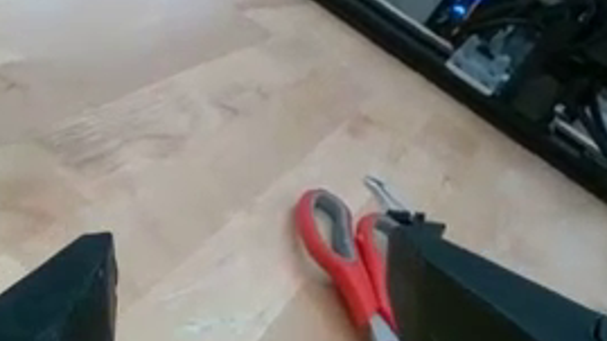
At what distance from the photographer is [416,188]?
516 millimetres

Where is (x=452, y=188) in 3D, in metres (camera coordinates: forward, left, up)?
(0.551, -0.103, -0.012)

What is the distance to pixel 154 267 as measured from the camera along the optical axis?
30.3 cm

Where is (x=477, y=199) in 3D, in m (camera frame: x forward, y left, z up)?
(0.559, -0.122, -0.020)

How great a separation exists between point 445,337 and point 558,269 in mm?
476

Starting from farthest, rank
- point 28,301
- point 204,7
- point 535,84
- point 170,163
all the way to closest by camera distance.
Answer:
point 535,84
point 204,7
point 170,163
point 28,301

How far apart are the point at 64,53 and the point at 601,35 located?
0.478 meters

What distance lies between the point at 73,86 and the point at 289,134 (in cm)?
15.1

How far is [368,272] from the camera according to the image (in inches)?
14.65

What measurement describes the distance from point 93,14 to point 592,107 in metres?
0.507

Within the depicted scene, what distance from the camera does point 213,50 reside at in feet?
1.678

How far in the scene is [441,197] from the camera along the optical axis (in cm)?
52.7

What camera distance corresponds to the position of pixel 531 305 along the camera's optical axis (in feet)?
0.270

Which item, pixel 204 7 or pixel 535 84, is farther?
pixel 535 84

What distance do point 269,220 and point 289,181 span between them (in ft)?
0.158

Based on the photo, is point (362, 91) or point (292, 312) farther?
point (362, 91)

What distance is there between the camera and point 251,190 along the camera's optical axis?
39.3cm

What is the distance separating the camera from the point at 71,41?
0.409 m

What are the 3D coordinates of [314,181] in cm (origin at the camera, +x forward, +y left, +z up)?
(44.3, -0.5, -0.6)

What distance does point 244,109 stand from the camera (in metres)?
0.465

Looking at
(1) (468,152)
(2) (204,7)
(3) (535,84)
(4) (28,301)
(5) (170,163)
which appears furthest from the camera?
(3) (535,84)

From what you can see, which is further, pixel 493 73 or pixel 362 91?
pixel 493 73

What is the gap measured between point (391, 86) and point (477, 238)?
19.4 cm
